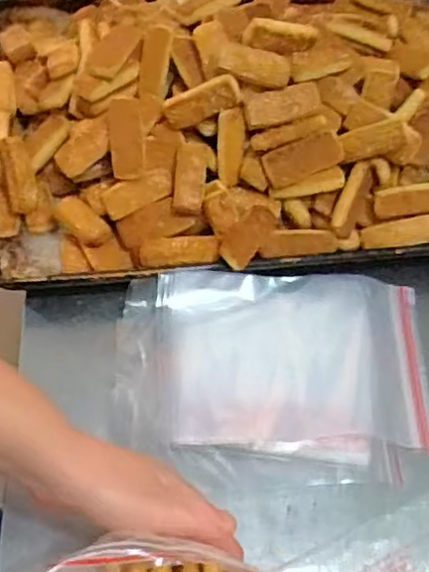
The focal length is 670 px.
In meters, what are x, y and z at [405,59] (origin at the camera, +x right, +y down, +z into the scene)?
(0.205, -0.244, 0.713)

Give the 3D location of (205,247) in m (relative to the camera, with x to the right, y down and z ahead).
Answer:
(-0.009, -0.035, 0.611)

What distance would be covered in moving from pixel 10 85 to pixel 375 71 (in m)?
0.379

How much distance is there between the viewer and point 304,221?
26.10 inches

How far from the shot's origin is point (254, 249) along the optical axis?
61.0cm

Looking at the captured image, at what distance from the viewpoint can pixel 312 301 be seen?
0.632m

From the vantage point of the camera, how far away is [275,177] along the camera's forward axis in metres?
0.631

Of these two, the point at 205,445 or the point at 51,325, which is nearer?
the point at 205,445

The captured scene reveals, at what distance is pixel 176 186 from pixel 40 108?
0.602 ft

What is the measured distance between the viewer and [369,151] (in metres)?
0.641

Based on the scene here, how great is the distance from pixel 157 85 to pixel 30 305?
0.251m

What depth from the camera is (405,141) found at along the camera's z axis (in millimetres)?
627

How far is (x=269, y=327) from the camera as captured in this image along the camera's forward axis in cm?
61.4

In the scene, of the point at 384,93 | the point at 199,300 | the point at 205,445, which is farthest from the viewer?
the point at 384,93

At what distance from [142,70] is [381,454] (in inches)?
16.78

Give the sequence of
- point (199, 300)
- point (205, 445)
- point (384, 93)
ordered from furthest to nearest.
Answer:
point (384, 93) → point (199, 300) → point (205, 445)

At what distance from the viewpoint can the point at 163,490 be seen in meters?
0.416

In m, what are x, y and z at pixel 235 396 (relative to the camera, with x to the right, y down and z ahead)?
(0.018, 0.095, 0.577)

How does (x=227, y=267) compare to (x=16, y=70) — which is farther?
(x=16, y=70)

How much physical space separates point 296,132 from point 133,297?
217 millimetres

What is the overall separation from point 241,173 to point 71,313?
21.1cm

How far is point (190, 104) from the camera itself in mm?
612

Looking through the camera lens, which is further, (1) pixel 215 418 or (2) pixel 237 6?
(2) pixel 237 6
